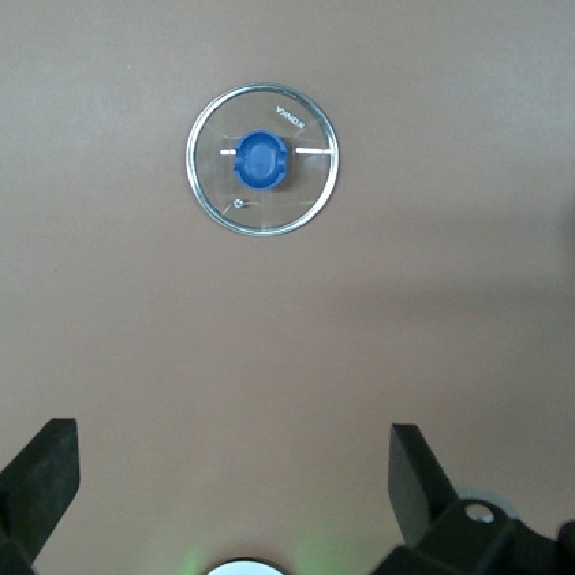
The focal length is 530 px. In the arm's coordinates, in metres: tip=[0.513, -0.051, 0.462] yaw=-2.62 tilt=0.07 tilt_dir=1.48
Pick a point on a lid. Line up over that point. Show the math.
Lid: pixel (264, 161)
Where the gripper would land: (276, 248)
Gap right in the image ≈ -0.009 m
Gap up in the image ≈ 0.101 m
Image right, in the arm's axes = (cos(yaw), sin(yaw)) = (cos(-2.62), sin(-2.62)) = (-0.867, -0.498)
Image up, in the arm's axes = (-sin(yaw), cos(yaw)) = (0.498, -0.867)
Move = gap right × image right + gap up × image up = -0.009 × (-0.867, -0.498) + 0.101 × (0.498, -0.867) = (0.058, -0.083) m
Goal = tip + move = (0.513, -0.051) + (0.058, -0.083) = (0.571, -0.134) m
Distance to move = √(0.058² + (-0.083)²) = 0.101 m
Lined up already (within 0.02 m)? 0.101 ≥ 0.02, so no
